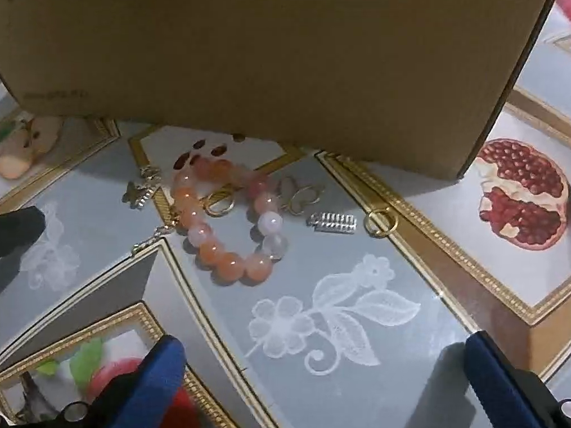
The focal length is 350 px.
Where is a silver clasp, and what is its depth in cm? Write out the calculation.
Pixel: (333, 223)
Opposite edges: (305, 220), (356, 225)
Apparent size = √((356 − 305)² + (225 − 220)²) = 51 px
True size ≈ 2.0 cm
Depth = focal length × true size ÷ apparent size = 350 × 2.0 ÷ 51 = 13.7 cm
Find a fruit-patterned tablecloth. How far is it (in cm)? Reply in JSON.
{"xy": [373, 324], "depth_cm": 11.8}
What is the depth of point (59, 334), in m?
0.110
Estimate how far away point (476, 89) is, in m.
0.098
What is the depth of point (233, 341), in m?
0.114
